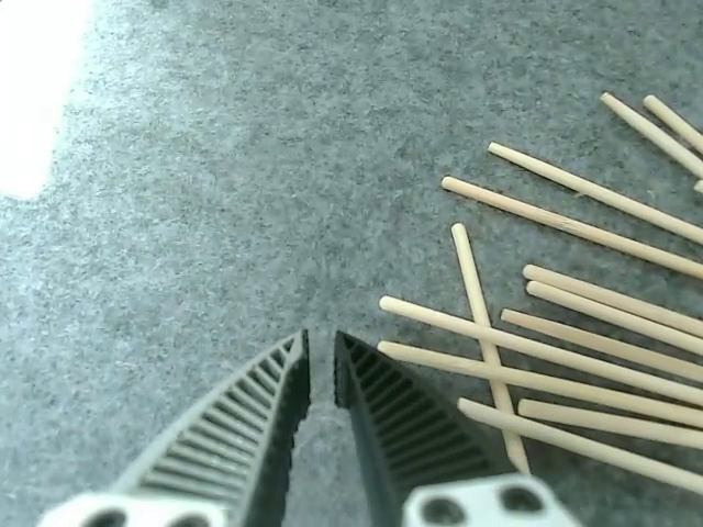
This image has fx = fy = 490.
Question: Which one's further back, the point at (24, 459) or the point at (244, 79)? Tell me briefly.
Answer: Probably the point at (244, 79).

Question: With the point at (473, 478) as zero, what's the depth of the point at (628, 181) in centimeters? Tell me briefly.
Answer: Around 13.8 cm, I think.

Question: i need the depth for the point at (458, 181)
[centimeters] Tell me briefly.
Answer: That's 21.7 cm.

